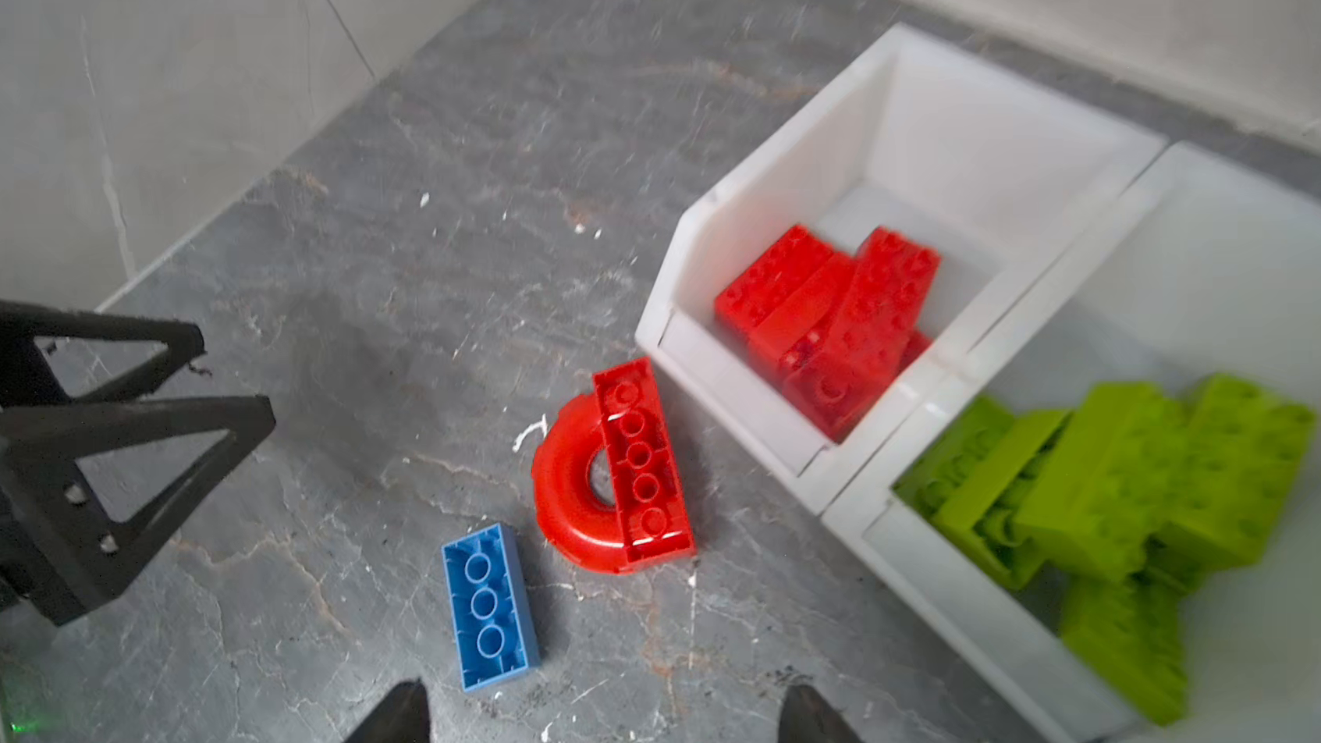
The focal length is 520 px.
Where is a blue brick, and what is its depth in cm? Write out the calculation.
Pixel: (488, 609)
Edges: (452, 614), (527, 598)
Apparent span = sqrt((527 - 452)^2 + (614 - 598)^2) = 77 px
True span: about 3.7 cm
Depth = focal length * true span / apparent span = 520 * 3.7 / 77 = 25.0 cm
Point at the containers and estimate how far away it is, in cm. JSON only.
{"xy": [740, 417], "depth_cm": 23.8}
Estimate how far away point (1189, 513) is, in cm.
18.6
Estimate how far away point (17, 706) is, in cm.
30.3
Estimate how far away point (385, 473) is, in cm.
30.9
